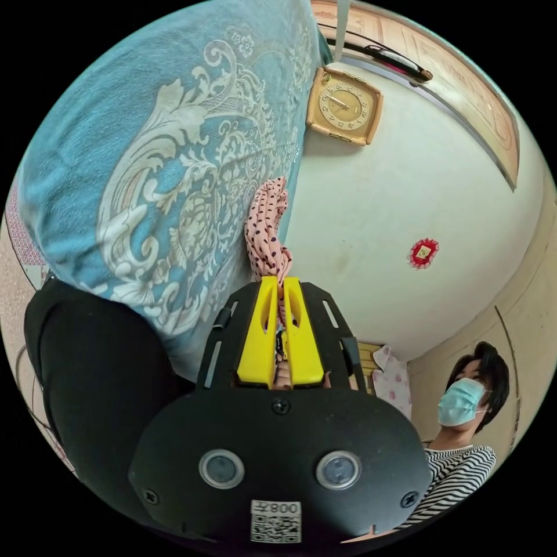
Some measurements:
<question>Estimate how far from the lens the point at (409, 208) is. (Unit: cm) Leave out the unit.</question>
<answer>83.6</answer>
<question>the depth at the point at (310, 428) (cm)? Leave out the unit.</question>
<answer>4.0</answer>
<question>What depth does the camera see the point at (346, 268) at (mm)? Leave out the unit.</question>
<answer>1331</answer>
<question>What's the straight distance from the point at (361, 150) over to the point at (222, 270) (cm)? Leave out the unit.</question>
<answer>102.6</answer>
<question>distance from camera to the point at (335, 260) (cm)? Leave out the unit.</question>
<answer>130.1</answer>
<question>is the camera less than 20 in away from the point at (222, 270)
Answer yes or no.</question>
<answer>yes</answer>
